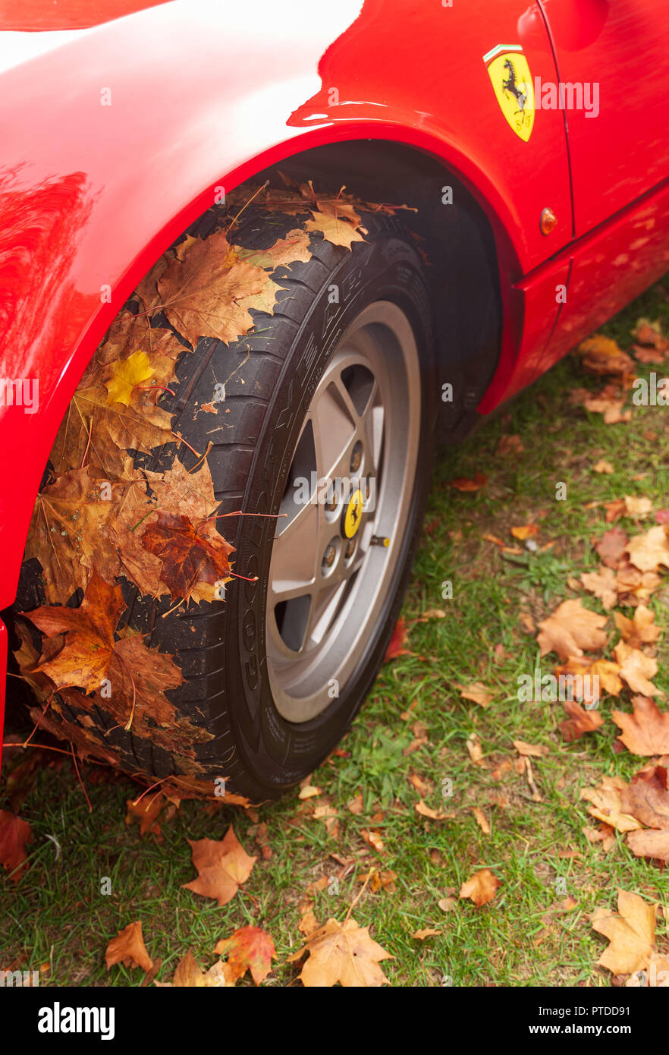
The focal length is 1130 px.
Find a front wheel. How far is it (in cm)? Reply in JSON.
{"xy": [306, 508], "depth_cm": 122.0}
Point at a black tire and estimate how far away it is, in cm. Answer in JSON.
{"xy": [260, 487], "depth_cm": 104.3}
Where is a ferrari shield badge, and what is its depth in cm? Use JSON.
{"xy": [512, 86], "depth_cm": 118.6}
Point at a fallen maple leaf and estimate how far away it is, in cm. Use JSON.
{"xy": [83, 635], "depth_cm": 103.1}
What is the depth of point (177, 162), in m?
0.926
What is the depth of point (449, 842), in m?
1.320
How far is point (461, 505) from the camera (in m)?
1.730
